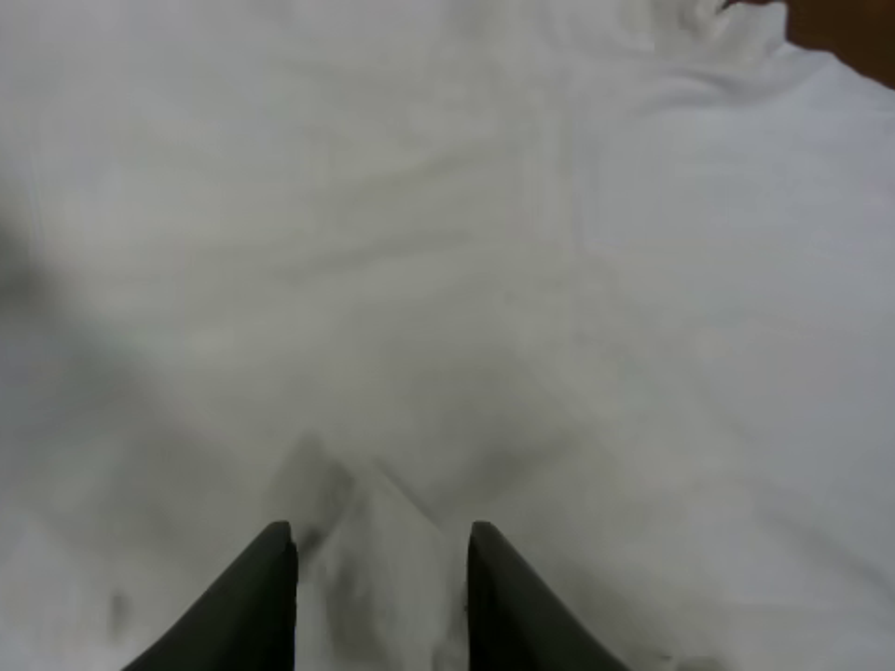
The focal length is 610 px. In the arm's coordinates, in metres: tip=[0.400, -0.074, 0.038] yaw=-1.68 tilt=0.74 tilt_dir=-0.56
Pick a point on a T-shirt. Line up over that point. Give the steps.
T-shirt: pixel (351, 224)
Going straight down, the gripper lands at: (306, 520)
Gap right in the image ≈ 0.009 m
Gap up in the image ≈ 0.073 m
Image right, in the arm's axes = (cos(yaw), sin(yaw)) = (cos(-1.68), sin(-1.68)) = (-0.109, -0.994)
Image up, in the arm's axes = (-sin(yaw), cos(yaw)) = (0.994, -0.109)
Move = gap right × image right + gap up × image up = 0.009 × (-0.109, -0.994) + 0.073 × (0.994, -0.109) = (0.072, -0.017) m
Target = tip + move = (0.400, -0.074) + (0.072, -0.017) = (0.472, -0.091) m
Length of the move = √(0.072² + (-0.017)²) = 0.074 m
Lined up to begin with (within 0.02 m)? 0.074 ≥ 0.02, so no
